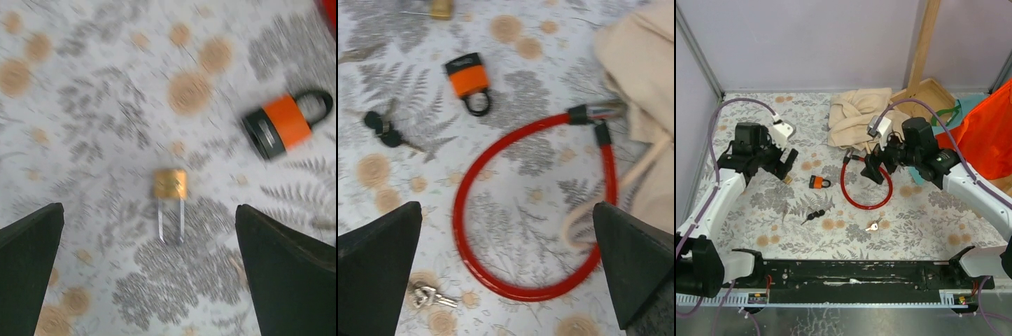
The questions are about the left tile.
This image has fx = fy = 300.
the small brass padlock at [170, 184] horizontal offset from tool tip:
Right 1.7 cm.
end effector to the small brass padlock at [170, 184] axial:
8.8 cm.
